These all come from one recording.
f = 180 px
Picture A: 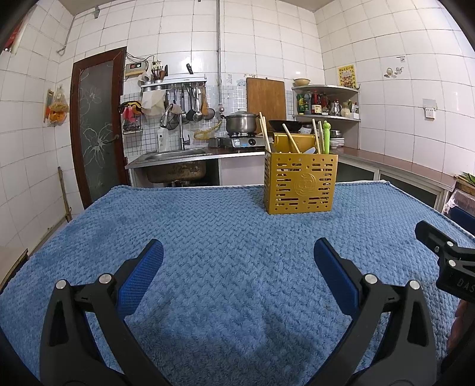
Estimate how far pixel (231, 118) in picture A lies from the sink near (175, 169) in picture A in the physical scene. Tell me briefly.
Roughly 22.4 inches in a straight line.
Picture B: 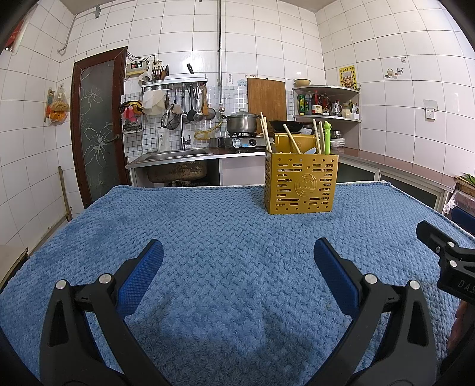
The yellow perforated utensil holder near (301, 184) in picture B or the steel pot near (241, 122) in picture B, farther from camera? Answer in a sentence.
The steel pot is the farther one.
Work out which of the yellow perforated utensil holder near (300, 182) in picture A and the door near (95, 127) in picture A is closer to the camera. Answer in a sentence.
The yellow perforated utensil holder sits closer.
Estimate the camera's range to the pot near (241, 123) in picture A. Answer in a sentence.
The pot near (241, 123) in picture A sits about 51.9 inches away.
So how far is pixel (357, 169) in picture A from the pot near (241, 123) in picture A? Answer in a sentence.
I'd say 36.7 inches.
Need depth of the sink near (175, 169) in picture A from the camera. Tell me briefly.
46.1 inches from the camera.
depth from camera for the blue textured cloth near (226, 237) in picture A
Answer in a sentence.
It's about 11.9 inches away.
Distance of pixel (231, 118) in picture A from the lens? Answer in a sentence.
It's about 52.1 inches away.
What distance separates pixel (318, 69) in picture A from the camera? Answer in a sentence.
The depth is 69.3 inches.
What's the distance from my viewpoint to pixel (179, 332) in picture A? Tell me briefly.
Roughly 5.3 inches.
